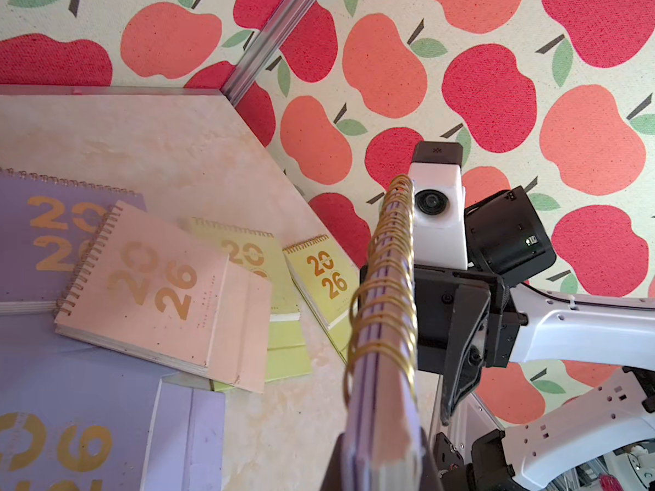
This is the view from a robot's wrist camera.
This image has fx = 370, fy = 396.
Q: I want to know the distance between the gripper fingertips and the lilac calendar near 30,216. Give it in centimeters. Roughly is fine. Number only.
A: 41
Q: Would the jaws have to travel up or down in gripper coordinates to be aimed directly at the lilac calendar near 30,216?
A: down
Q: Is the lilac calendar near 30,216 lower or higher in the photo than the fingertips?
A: higher
